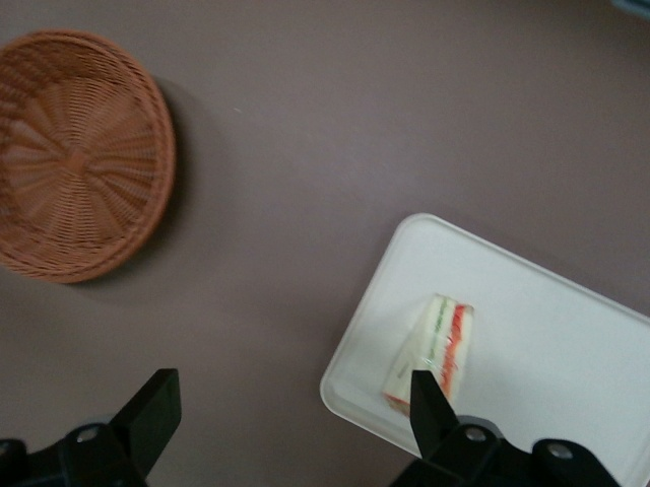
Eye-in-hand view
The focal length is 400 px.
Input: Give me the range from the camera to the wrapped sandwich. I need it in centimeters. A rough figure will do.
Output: 42 centimetres
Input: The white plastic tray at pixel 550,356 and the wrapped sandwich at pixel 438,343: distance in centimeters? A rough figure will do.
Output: 15 centimetres
